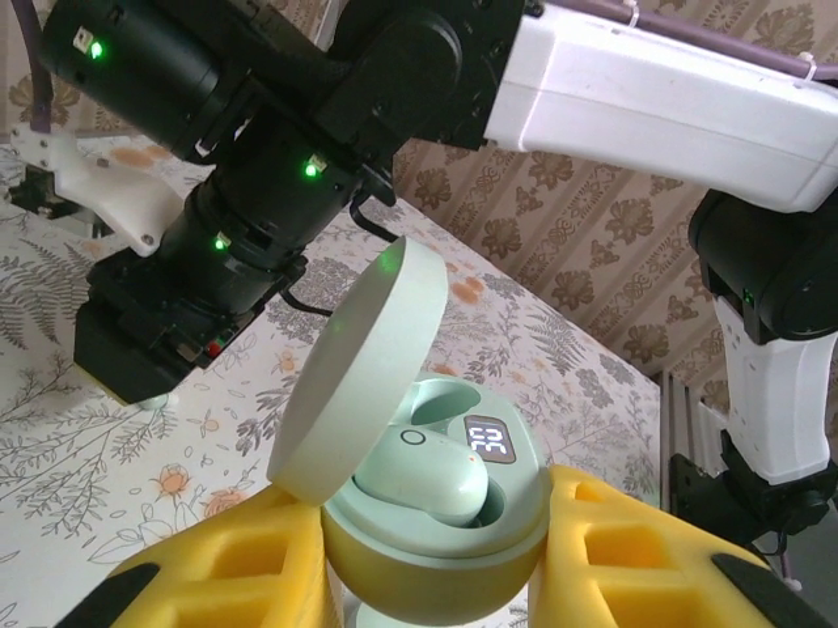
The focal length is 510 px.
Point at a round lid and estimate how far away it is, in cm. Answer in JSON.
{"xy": [368, 356], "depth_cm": 6.5}
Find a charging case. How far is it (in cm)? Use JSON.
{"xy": [426, 572], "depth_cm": 6.8}
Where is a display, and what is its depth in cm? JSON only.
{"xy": [487, 432], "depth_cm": 9.4}
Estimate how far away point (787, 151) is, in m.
0.24
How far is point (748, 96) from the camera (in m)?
0.22
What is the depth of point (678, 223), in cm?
71.4
